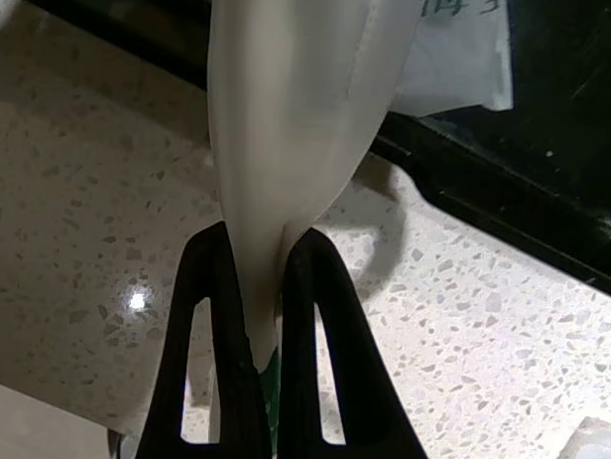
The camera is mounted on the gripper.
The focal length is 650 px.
> Is pixel (392, 185) nearer to the point the photo was taken from than pixel (590, 361)?
Yes.
> Is pixel (601, 197) nearer to the point the photo was taken from than pixel (86, 7)?
No.
> Say the depth of pixel (356, 203). Use centimetres. Leave out the unit.
20
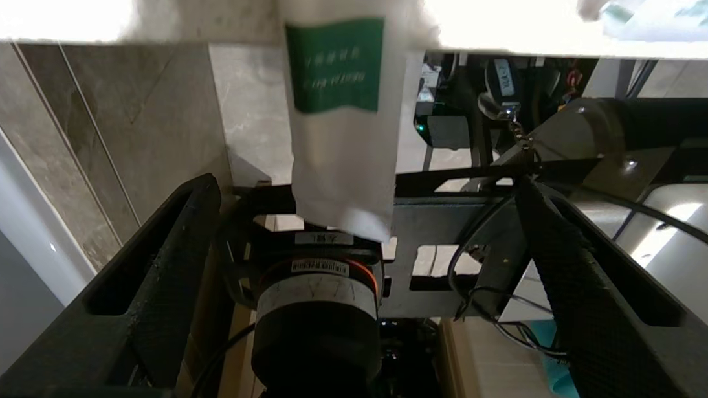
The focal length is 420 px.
> Is pixel (123, 64) nearer to the point the photo was taken from than pixel (630, 1)?
No.
> Is pixel (151, 116) nearer to the point the photo was taken from than pixel (110, 143)?
No.
> Say the depth of pixel (389, 289). Use centimetres. Leave out the unit.
34
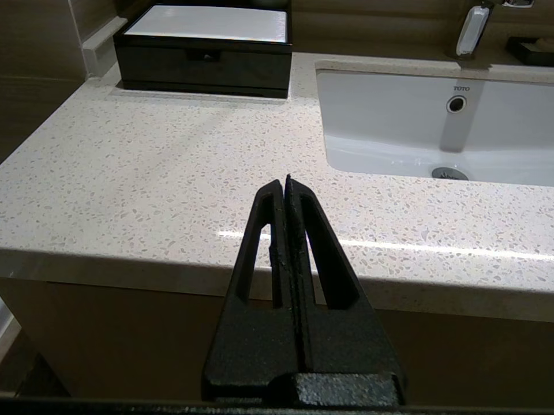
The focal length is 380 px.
> Is pixel (168, 150) nearer to the point the photo was taken from than pixel (487, 305)?
No.
> Is pixel (531, 114) nearer to the point the photo was taken from than pixel (72, 38)?
No.
> Say the depth of pixel (209, 91). Use centimetres. Leave out the unit.
47
